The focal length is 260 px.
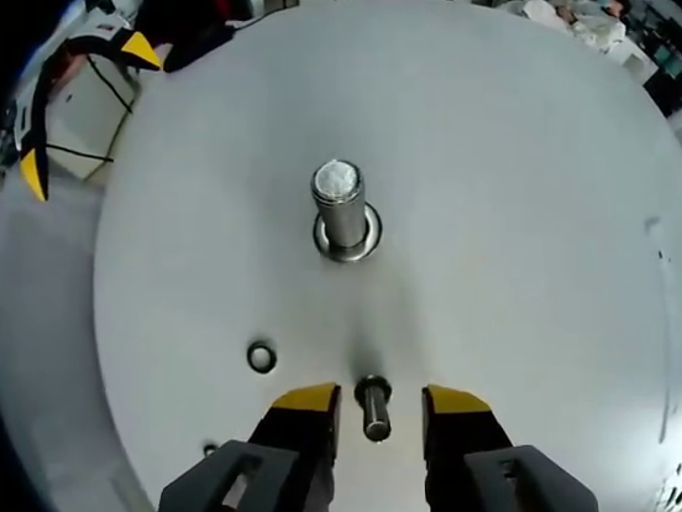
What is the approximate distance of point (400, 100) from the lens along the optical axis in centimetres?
18.3

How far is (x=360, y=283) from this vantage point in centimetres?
14.8

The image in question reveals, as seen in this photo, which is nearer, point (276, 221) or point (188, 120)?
point (276, 221)

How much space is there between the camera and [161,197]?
18.1 cm

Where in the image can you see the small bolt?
(373, 408)

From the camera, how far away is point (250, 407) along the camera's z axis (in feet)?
0.440

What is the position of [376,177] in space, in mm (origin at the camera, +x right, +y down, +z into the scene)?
(22, -51, 165)

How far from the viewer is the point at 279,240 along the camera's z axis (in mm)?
159

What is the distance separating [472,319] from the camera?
13.6 centimetres

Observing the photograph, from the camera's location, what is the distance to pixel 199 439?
129 millimetres

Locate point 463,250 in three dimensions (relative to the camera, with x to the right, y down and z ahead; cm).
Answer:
(7.4, -0.4, 14.7)

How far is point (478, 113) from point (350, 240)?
0.166 m

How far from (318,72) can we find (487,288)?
9.05 inches

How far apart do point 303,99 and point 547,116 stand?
236 mm

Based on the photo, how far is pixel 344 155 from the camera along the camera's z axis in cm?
17.2

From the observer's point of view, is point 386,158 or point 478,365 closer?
point 478,365

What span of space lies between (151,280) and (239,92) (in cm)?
18.4

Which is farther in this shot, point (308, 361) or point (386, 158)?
point (386, 158)
